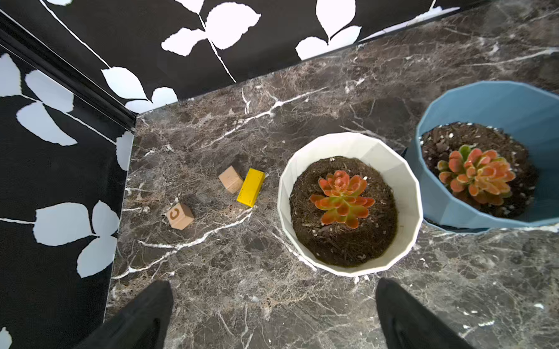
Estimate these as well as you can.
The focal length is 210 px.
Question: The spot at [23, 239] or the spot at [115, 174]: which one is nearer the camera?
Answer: The spot at [23, 239].

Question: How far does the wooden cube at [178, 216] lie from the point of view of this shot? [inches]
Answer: 13.9 in.

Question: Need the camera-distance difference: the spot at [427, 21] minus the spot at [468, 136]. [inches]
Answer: 6.7 in.

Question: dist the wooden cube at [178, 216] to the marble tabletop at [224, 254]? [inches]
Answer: 3.8 in.

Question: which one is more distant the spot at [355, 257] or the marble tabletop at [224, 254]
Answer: The marble tabletop at [224, 254].

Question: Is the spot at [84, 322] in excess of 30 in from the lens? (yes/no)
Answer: No.

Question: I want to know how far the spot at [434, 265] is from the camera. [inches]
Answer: 11.2 in.

